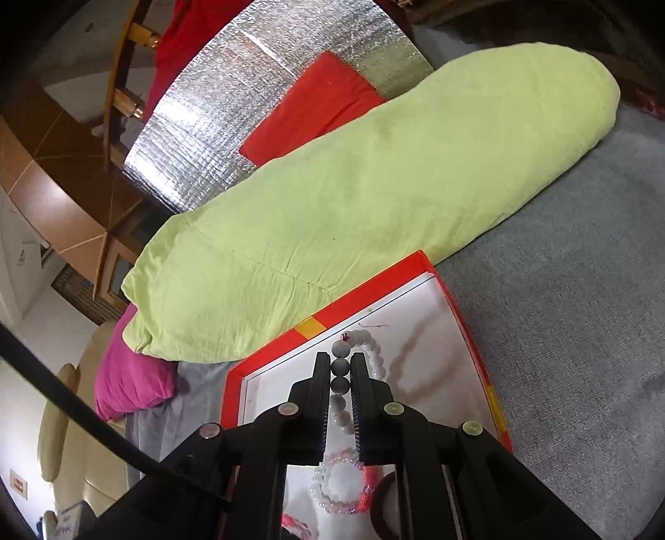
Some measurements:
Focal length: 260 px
How far away from the viewer does point (314, 455) sit, in centimetres? Approximately 6.8 centimetres
Does point (269, 124) or point (164, 323) sit farther from the camera? Point (269, 124)
Where along the depth axis is the magenta pillow at (133, 386), counting from the camera, in centimetres? Approximately 43.5 centimetres
From where this photo was taken, how far away is point (293, 160), in centimetres? Approximately 25.9 centimetres
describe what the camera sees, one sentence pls A black two-fingered gripper is at a string of grey beads in front of a long lime-green bolster, with red and magenta cushions and a shiny silver sheet in the background.
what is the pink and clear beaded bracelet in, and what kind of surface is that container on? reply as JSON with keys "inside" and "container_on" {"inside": "white box with a red rim", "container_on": "grey fabric surface"}
